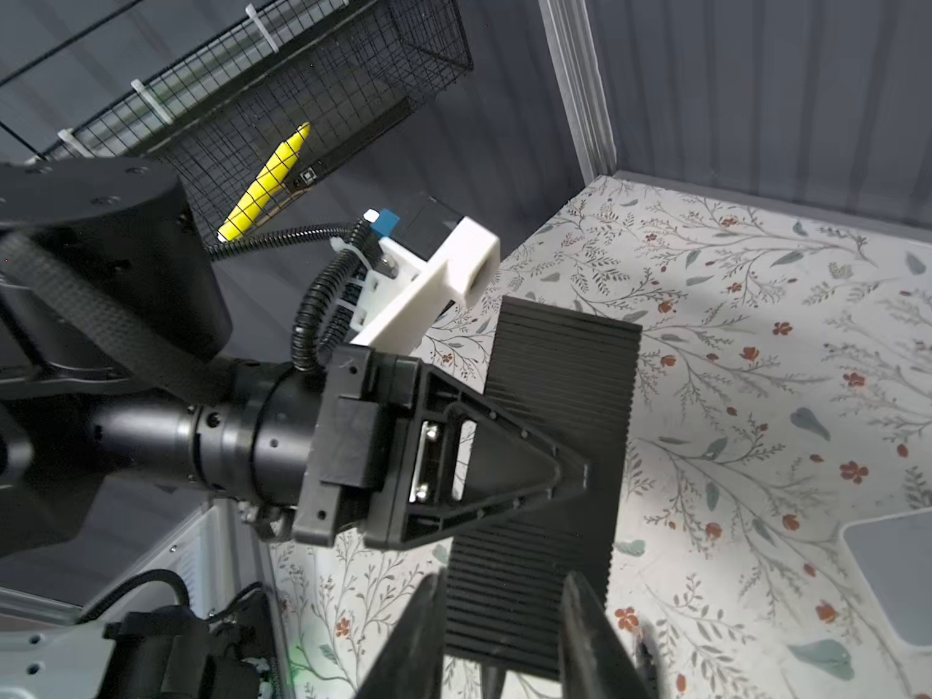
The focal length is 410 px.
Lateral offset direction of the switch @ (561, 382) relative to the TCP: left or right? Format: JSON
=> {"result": "right"}
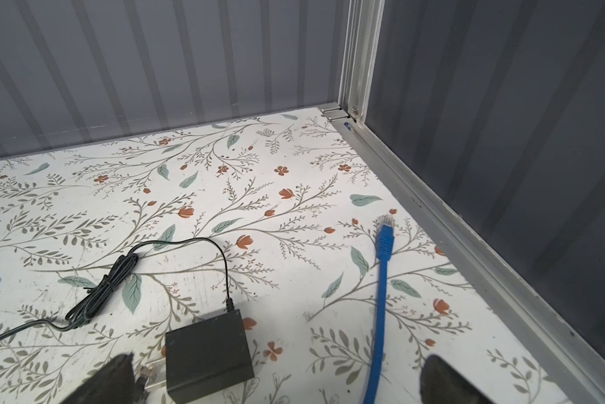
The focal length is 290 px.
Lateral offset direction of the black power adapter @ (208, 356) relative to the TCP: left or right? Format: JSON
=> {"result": "left"}
